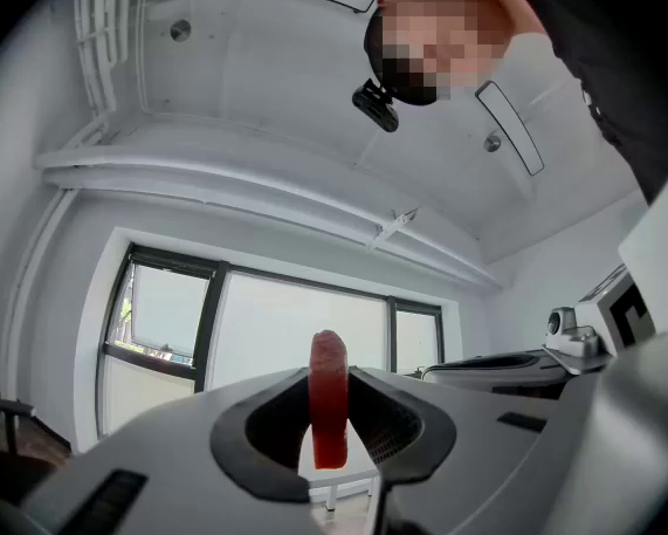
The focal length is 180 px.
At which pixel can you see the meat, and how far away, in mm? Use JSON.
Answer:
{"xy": [329, 396], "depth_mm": 77}

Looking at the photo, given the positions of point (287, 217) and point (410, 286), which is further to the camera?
point (410, 286)

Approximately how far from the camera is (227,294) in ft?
4.059

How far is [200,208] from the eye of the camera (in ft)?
3.390

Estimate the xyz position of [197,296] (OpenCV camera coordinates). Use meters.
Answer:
(-1.078, 0.215, 1.164)

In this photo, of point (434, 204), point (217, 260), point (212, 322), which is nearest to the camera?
point (212, 322)

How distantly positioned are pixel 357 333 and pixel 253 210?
4.387 ft

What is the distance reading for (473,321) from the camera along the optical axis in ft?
6.393

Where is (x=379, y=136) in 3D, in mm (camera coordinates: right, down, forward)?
(464, -1338, 1566)

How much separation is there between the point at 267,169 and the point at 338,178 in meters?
0.946

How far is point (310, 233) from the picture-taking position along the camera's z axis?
1.303 m

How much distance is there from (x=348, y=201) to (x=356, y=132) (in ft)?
3.813

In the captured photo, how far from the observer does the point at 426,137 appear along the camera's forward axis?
59.11 inches

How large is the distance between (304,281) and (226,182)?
0.951m

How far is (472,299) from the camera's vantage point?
6.910 ft

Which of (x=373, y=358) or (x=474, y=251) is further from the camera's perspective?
(x=474, y=251)

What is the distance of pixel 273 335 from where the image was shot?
50.15 inches

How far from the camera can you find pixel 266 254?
1157 millimetres
